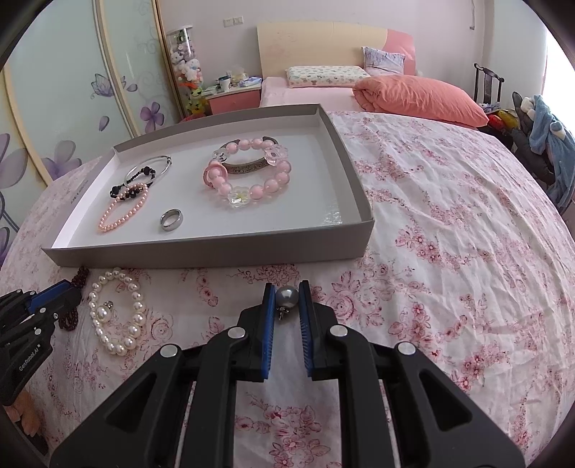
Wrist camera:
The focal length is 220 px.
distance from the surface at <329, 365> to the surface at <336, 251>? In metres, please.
0.076 metres
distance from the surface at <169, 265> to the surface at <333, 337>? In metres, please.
0.120 metres
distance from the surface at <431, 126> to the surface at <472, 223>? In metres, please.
0.226 metres
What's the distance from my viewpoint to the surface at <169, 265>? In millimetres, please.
139 millimetres
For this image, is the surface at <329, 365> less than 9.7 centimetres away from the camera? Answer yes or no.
yes
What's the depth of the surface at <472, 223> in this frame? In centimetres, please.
14.9 centimetres
